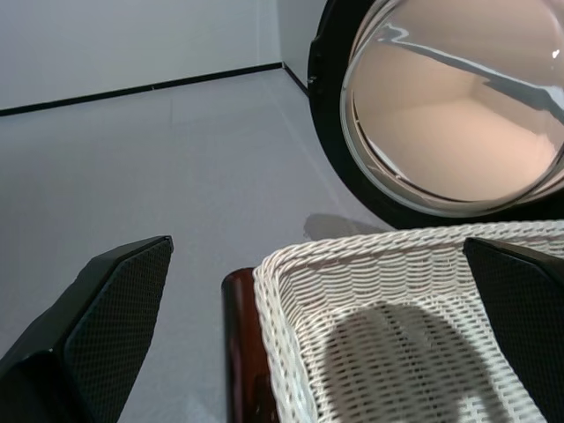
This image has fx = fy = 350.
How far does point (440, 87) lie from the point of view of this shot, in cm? 38.2 cm.
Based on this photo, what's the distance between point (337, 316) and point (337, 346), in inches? 1.0 in.
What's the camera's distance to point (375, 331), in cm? 27.8 cm.
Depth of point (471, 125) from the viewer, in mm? 373 mm.
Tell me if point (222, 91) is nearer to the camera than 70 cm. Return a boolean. False
